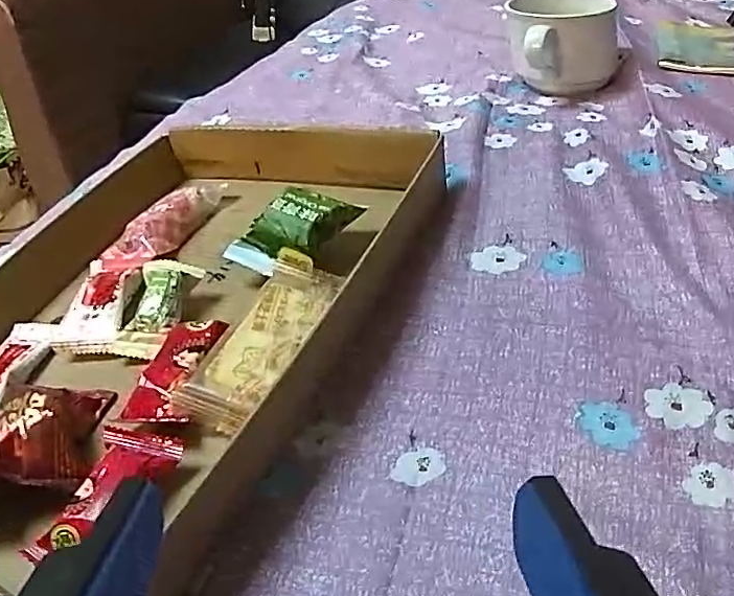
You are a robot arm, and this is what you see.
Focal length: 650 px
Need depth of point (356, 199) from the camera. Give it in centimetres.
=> ~36.5 centimetres
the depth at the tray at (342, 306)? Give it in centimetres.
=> ~24.6 centimetres
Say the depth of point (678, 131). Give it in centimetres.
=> ~35.8 centimetres
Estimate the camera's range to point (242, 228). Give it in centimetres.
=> ~36.2 centimetres
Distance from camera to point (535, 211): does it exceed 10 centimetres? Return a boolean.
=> true
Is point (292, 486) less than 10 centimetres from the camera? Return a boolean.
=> false
